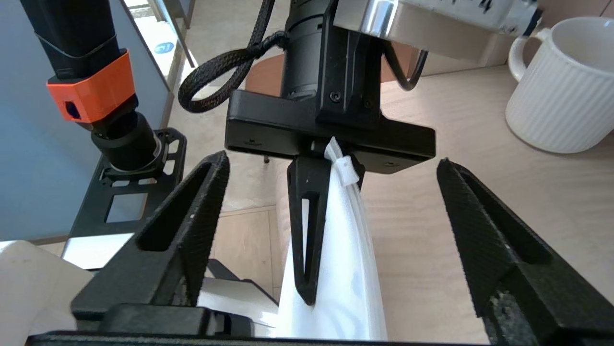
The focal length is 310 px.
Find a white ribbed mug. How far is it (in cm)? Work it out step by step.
Position in the image: (559, 112)
Edge pixels: (560, 22), (560, 153)
Apparent size = 153 - 22 = 131 px
Actual size ≈ 12.2 cm
Depth = focal length * actual size / apparent size = 310 * 12.2 / 131 = 28.9 cm
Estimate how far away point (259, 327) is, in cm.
71.5
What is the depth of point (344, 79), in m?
0.14
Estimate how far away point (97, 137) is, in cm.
46.9
